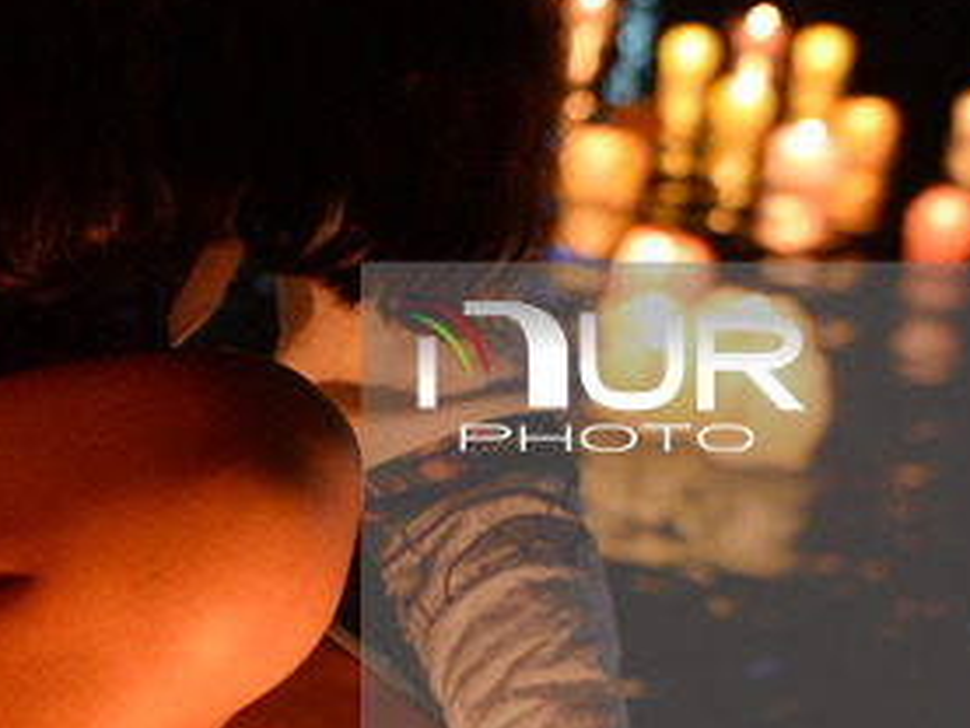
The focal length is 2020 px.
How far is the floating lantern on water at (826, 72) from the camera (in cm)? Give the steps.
Opposite edges: (824, 23), (824, 121)
True size: about 30.5 cm
Size in the image = 121 - 23 = 98 px
Distance = focal length * true size / size in the image = 2020 * 30.5 / 98 = 628.7 cm
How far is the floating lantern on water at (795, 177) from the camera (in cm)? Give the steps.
Opposite edges: (804, 117), (790, 256)
True size: about 34.1 cm
Size in the image = sqrt((804 - 790)^2 + (256 - 117)^2) = 140 px
Distance = focal length * true size / size in the image = 2020 * 34.1 / 140 = 492.0 cm
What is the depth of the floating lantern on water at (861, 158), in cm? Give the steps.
Opposite edges: (868, 96), (862, 236)
True size: about 37.1 cm
Size in the image = sqrt((868 - 862)^2 + (236 - 96)^2) = 140 px
Distance = focal length * true size / size in the image = 2020 * 37.1 / 140 = 535.3 cm
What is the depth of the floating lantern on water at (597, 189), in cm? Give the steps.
Opposite edges: (609, 118), (597, 258)
True size: about 31.7 cm
Size in the image = sqrt((609 - 597)^2 + (258 - 118)^2) = 141 px
Distance = focal length * true size / size in the image = 2020 * 31.7 / 141 = 454.1 cm
